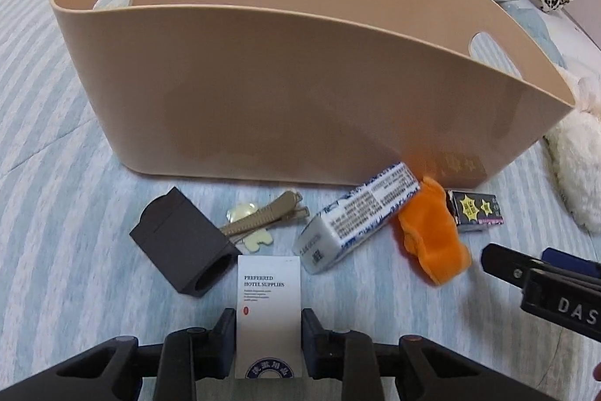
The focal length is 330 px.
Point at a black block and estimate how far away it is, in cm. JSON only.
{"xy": [181, 240], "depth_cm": 13.9}
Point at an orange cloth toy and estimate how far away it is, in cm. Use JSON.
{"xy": [431, 236], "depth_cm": 17.2}
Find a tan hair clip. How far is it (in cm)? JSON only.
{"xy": [264, 218], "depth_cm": 17.2}
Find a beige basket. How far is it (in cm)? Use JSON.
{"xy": [304, 96], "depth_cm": 12.0}
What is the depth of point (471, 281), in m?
0.19
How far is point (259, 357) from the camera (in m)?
0.14
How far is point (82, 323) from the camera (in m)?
0.14
